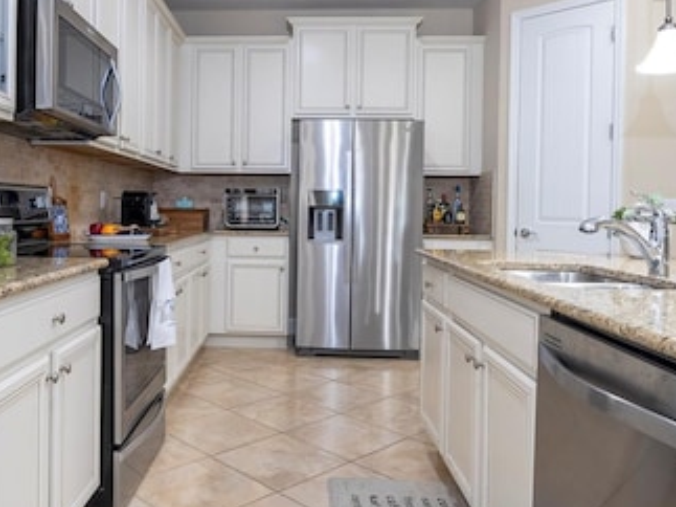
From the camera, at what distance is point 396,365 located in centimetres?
401

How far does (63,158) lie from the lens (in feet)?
8.97

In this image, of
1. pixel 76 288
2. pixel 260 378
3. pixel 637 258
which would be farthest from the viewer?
pixel 260 378

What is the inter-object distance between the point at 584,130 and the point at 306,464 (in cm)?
277

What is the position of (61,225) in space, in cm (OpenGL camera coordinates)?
(-130, 13, -242)

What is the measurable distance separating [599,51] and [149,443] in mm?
3482

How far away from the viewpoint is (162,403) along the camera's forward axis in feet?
7.91

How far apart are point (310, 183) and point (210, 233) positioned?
2.69 ft

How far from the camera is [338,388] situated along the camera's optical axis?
3405 mm

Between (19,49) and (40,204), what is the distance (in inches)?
30.7

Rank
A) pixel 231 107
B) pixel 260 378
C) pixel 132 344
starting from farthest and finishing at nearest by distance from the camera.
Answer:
1. pixel 231 107
2. pixel 260 378
3. pixel 132 344

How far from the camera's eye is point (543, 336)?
1388 mm

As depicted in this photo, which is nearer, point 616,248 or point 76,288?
point 76,288

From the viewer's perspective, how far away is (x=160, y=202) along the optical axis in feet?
15.0

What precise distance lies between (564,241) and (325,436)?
7.10 ft

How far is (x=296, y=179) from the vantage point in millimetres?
4005

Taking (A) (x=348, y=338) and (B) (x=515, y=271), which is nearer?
(B) (x=515, y=271)

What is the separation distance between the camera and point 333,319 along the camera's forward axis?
409 centimetres

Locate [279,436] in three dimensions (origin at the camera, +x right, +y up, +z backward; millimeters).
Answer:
(-294, -841, -2634)

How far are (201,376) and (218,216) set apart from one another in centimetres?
160

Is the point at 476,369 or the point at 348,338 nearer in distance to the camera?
the point at 476,369

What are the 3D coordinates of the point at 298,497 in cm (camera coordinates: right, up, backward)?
(-17, -89, -211)

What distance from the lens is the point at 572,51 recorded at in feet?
12.4
